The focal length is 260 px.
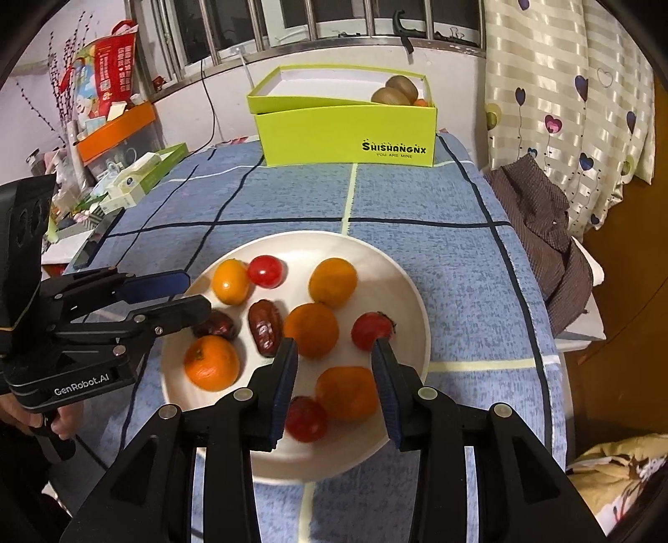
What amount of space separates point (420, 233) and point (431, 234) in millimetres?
11

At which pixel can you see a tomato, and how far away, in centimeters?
(307, 418), 12.7 centimeters

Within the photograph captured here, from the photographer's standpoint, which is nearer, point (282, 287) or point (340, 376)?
point (340, 376)

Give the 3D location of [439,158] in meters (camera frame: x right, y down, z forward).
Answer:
(0.165, -0.188, 0.343)

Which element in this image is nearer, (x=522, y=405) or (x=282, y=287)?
(x=522, y=405)

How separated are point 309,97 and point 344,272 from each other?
0.891 feet

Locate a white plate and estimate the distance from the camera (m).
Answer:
(411, 301), 0.168 m

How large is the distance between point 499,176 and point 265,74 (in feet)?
2.096

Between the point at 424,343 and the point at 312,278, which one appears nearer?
the point at 424,343

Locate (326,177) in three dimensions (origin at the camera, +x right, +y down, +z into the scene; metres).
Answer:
(-0.008, -0.143, 0.338)

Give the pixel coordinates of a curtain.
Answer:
[564,84]

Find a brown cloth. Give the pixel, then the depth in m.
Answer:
[539,234], 0.441 m

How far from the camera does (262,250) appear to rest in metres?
0.223

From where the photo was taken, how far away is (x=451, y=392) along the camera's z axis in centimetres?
14.2

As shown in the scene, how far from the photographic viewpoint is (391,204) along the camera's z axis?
0.279 metres

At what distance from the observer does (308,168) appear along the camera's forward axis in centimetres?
36.3

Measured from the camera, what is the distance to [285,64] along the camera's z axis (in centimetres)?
46.3

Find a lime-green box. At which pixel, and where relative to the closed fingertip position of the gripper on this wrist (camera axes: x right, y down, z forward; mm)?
(347, 125), offset (19, -254, 186)

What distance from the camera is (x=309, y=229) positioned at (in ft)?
0.875

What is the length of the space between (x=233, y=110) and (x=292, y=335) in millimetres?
704

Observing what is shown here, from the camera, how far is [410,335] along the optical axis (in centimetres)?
16.0

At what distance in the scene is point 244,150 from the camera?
1.488 ft
